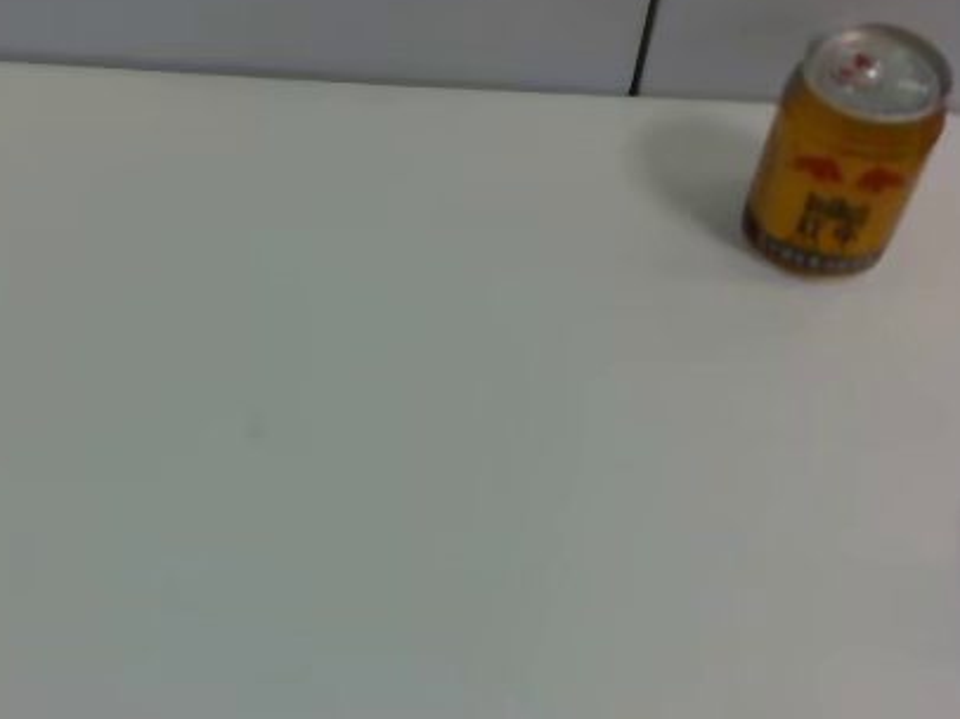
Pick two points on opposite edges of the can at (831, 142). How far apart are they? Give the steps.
Real size ≈ 5.8 cm
Edge pixels: (776, 117), (916, 182)
Size in pixels = √((916 − 776)² + (182 − 117)²) = 154 px
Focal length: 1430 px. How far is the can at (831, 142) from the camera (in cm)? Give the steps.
Depth = focal length × real size ÷ size in pixels = 1430 × 5.8 ÷ 154 = 53.9 cm
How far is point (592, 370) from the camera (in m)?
0.565
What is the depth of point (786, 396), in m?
0.558
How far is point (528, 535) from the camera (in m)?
0.515
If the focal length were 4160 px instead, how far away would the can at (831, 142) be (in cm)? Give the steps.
Depth = focal length × real size ÷ size in pixels = 4160 × 5.8 ÷ 154 = 156.7 cm
